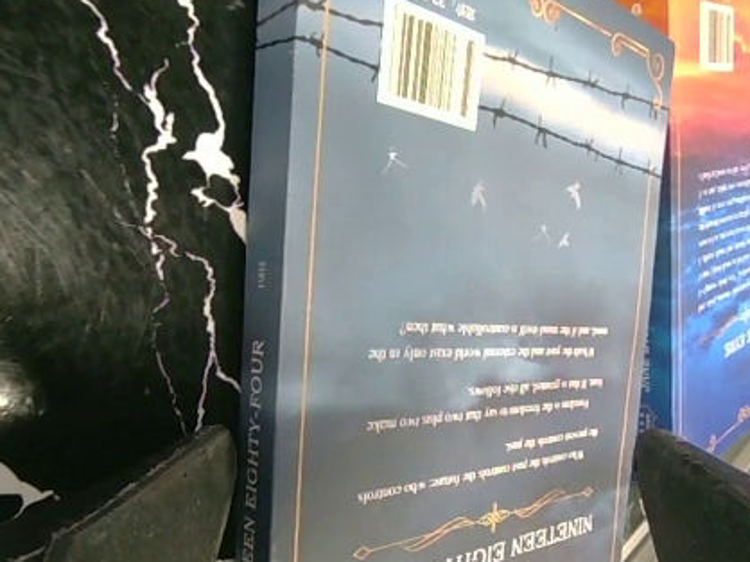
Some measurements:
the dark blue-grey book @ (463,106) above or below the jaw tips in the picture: Above.
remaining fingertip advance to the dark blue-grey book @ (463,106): 2.9 in.
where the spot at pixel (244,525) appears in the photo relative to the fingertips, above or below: Below.
